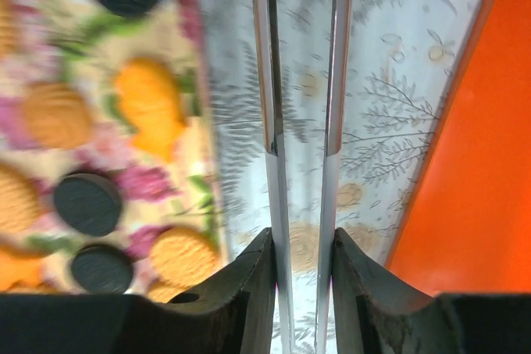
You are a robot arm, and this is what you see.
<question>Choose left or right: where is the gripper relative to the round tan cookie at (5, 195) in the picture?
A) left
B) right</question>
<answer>B</answer>
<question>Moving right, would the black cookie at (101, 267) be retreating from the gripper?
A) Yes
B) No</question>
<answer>B</answer>
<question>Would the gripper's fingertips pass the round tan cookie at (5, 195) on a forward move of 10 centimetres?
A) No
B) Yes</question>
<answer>B</answer>
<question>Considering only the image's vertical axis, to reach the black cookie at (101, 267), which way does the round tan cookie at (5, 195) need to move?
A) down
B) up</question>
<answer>A</answer>
